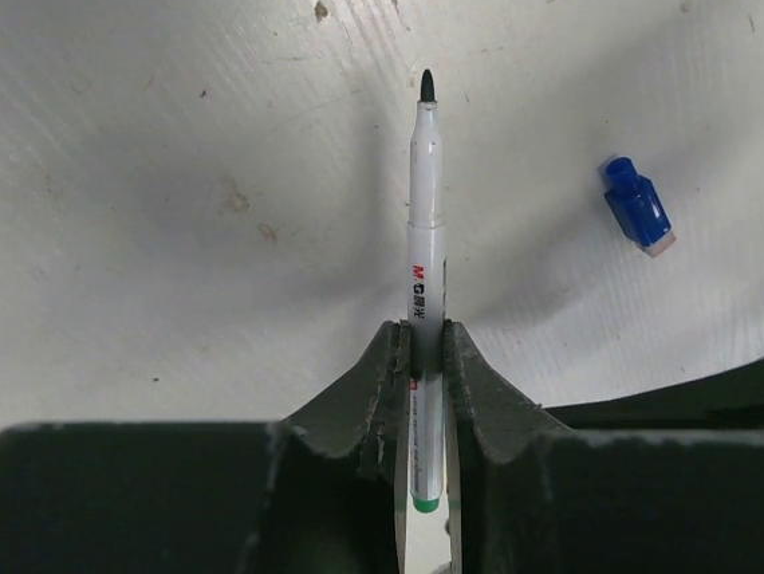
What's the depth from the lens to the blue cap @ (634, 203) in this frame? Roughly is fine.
Around 18 cm.
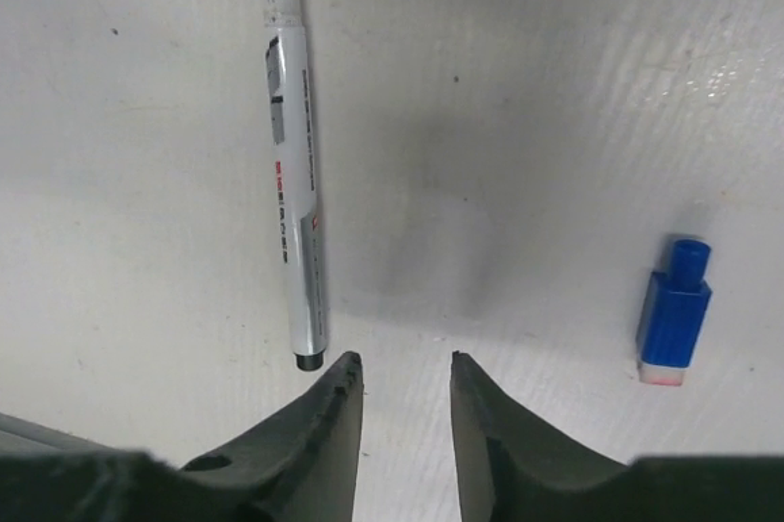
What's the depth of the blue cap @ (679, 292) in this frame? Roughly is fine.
Around 13 cm.
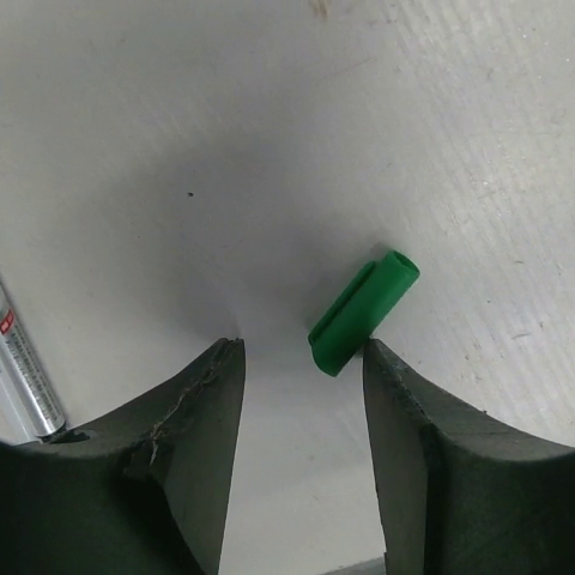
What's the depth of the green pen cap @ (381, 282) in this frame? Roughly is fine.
Around 13 cm.
